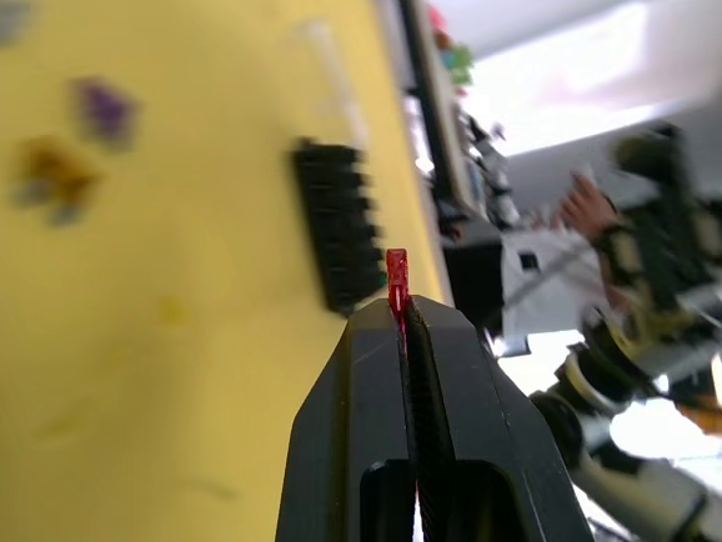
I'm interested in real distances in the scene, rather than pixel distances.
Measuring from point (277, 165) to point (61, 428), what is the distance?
0.17 metres

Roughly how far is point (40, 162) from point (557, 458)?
0.13 metres

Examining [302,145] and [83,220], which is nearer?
[83,220]

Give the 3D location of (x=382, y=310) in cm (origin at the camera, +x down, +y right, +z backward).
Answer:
(0.7, 0.4, -8.8)

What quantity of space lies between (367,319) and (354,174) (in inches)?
8.16

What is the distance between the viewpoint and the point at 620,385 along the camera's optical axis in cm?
36.6

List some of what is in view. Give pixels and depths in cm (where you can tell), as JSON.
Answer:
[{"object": "clear cover", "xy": [324, 63]}, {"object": "fuse box", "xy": [339, 244], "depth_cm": 26.7}]

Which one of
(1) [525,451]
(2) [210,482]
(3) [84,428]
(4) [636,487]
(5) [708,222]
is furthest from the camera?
(4) [636,487]

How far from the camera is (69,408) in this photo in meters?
0.11

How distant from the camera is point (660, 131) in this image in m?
0.24

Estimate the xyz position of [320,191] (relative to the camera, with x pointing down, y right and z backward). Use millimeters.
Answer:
(-45, -23, -270)

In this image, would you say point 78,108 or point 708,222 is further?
point 708,222

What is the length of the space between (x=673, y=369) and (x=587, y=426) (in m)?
0.07

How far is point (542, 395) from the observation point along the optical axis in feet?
1.30

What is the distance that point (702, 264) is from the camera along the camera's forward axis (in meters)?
0.25

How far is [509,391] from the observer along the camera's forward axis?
0.07 meters

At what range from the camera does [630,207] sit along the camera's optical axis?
0.837 ft

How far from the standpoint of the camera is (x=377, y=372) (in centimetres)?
7.0
